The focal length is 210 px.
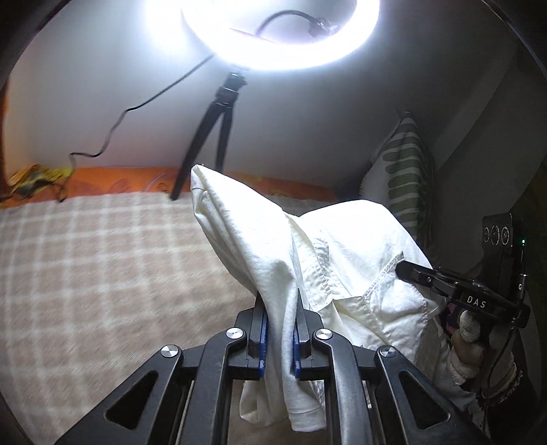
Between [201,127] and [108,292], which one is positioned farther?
[201,127]

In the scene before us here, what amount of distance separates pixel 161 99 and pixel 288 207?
1.055 feet

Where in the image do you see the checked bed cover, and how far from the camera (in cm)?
[102,256], 18.0 cm

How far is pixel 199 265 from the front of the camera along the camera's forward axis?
24.8 centimetres

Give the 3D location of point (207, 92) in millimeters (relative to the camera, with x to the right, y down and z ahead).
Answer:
(-103, -217, 250)

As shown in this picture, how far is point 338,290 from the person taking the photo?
6.65 inches

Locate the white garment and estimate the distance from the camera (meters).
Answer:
[342,259], 0.192 meters

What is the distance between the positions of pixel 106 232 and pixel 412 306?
0.36m

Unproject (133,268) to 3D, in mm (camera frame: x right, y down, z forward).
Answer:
(-161, 36, 196)

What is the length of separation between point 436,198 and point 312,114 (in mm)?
996

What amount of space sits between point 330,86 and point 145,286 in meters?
0.47

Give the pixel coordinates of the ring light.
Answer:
(281,38)

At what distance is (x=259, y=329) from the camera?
0.09m

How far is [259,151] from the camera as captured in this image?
1.377 feet

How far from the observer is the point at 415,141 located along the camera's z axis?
0.53 meters

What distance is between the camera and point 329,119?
1.400ft

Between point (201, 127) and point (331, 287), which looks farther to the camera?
point (201, 127)

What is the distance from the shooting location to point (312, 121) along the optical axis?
41.3cm

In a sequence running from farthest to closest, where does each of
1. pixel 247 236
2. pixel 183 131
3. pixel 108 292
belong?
1. pixel 183 131
2. pixel 108 292
3. pixel 247 236

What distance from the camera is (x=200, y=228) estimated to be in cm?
28.5
